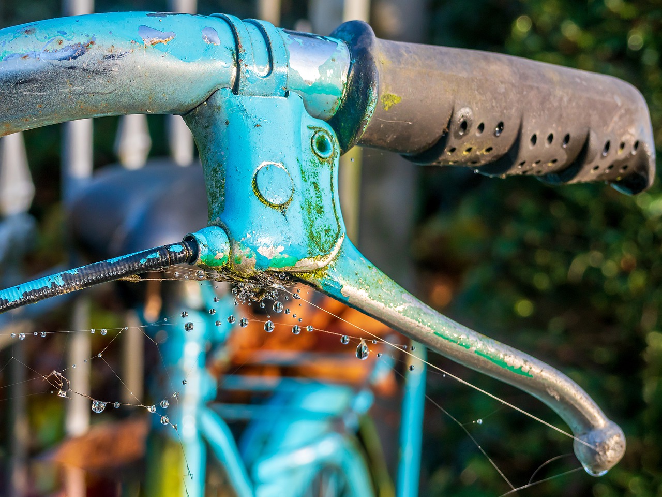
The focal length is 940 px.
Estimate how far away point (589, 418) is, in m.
0.34
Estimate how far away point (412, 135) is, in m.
0.32
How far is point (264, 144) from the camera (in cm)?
28.7
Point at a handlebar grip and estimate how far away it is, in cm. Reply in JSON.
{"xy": [498, 114], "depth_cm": 33.0}
